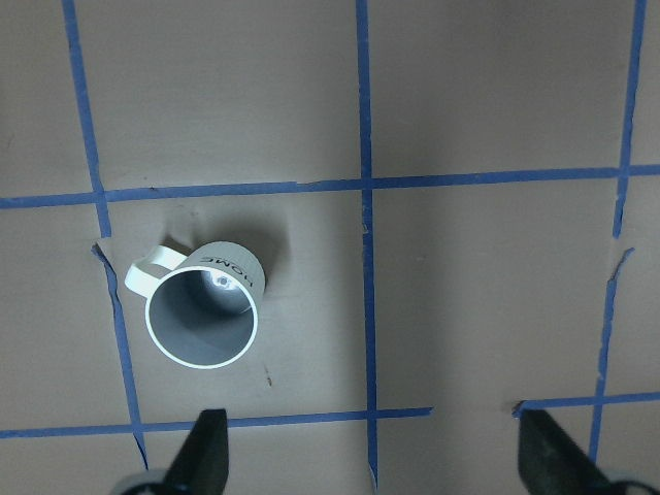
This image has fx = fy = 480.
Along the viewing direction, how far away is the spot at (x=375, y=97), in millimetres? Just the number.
418
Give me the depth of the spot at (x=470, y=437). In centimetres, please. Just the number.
50.7
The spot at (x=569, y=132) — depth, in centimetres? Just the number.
43.2
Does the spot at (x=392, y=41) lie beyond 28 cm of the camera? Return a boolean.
true
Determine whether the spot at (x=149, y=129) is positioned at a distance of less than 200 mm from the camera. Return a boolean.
false
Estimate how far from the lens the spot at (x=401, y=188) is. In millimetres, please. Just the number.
439
